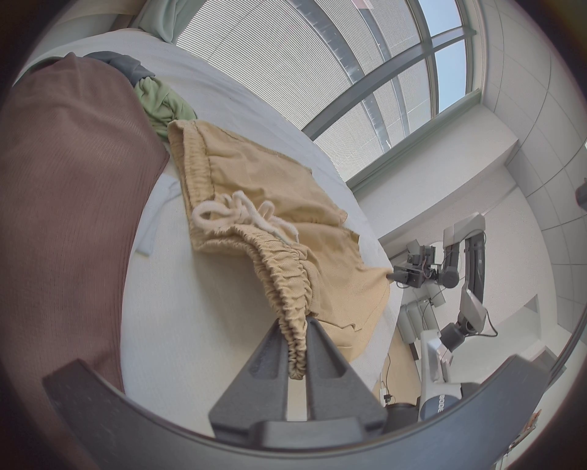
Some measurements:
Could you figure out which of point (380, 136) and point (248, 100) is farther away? point (380, 136)
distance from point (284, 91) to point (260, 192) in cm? 132.5
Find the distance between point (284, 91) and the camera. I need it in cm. 97.4
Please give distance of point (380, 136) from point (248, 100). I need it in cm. 166.5
